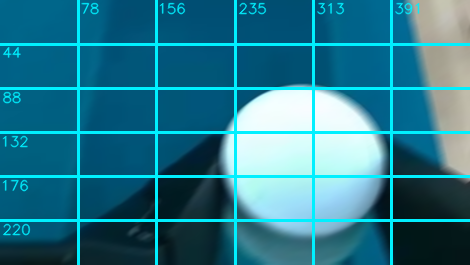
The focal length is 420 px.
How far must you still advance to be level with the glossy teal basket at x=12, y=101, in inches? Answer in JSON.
{"value_in": 0.9}
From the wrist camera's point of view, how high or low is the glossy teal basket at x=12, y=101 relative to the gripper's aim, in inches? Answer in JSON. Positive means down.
{"down_in": -0.2}
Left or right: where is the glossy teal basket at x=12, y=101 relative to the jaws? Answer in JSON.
{"value": "left"}
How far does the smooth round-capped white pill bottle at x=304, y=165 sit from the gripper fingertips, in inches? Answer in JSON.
{"value_in": 0.8}
